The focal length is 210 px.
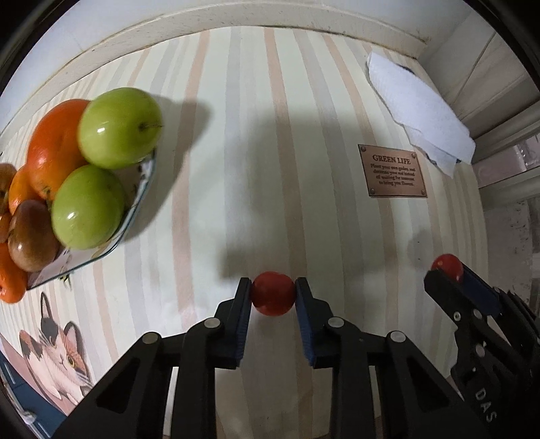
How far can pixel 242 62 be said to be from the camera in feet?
0.53

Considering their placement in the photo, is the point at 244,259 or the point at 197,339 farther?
the point at 244,259

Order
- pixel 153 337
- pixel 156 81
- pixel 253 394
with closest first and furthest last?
pixel 153 337 → pixel 253 394 → pixel 156 81

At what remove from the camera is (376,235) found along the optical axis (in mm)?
148

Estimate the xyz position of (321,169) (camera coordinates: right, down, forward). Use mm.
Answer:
(39, -46, 151)

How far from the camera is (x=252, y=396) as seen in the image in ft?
0.41

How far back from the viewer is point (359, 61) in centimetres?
17.7

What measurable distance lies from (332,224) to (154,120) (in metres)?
0.14

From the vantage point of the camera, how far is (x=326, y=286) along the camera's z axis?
140 millimetres

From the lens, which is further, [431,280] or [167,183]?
[167,183]

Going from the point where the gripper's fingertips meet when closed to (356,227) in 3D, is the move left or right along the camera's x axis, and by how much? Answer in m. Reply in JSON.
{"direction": "right", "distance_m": 0.064}

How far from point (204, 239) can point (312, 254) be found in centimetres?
7.6

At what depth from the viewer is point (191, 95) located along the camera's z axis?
153 mm

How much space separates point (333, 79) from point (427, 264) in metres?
0.20

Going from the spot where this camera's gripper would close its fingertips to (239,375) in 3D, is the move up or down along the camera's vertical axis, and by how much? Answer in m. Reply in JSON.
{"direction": "down", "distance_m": 0.075}

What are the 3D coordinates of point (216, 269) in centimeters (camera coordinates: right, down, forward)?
(-3.8, 2.8, 13.6)

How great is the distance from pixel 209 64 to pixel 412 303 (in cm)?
30.6

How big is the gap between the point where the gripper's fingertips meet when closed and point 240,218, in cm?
4.8

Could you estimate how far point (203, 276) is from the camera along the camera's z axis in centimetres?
13.5

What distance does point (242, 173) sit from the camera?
14.6cm

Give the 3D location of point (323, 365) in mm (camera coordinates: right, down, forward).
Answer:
(19, 50, 61)

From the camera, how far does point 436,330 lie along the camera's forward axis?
142 millimetres

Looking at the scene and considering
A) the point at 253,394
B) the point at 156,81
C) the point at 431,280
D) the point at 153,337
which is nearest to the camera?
the point at 153,337

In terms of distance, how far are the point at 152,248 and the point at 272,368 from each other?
12.6 centimetres

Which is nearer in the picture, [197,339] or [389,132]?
[197,339]

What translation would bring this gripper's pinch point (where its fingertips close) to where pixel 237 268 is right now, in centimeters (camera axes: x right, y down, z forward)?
(-2.3, -0.8, 0.7)

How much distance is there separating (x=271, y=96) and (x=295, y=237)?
126mm
